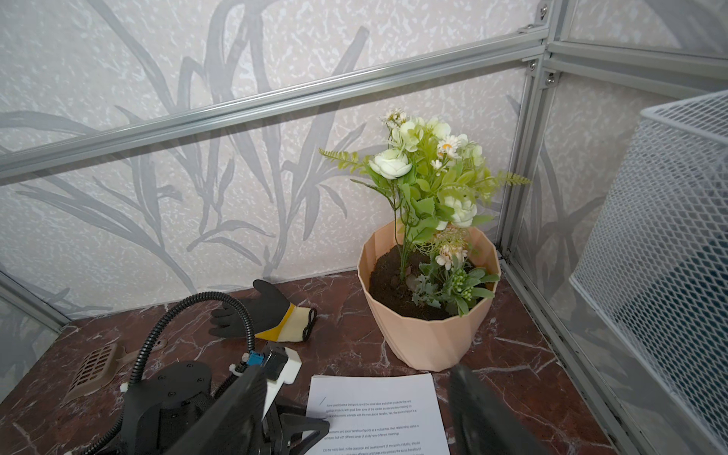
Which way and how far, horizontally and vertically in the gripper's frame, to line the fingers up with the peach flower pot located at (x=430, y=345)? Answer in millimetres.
Right: 99 millimetres; down: 198 millimetres.
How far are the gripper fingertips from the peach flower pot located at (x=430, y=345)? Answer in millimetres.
287 millimetres.
